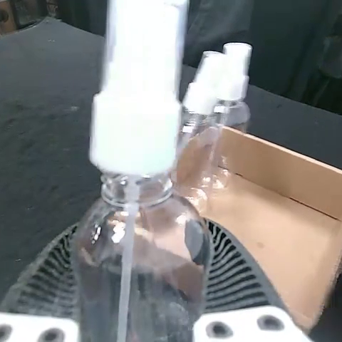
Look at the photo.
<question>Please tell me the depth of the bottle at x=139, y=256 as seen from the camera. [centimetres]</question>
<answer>9.5 centimetres.</answer>
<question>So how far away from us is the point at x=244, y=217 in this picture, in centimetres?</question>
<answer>30.3 centimetres.</answer>
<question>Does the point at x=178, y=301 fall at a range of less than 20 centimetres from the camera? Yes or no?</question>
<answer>Yes.</answer>
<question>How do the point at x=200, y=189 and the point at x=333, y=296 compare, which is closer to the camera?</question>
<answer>The point at x=333, y=296.</answer>
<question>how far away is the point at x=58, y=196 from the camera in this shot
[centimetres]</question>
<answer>30.4 centimetres.</answer>
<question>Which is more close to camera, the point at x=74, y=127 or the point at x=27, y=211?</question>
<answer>The point at x=27, y=211.</answer>
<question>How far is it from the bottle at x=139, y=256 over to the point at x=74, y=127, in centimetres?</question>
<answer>30.8 centimetres.</answer>
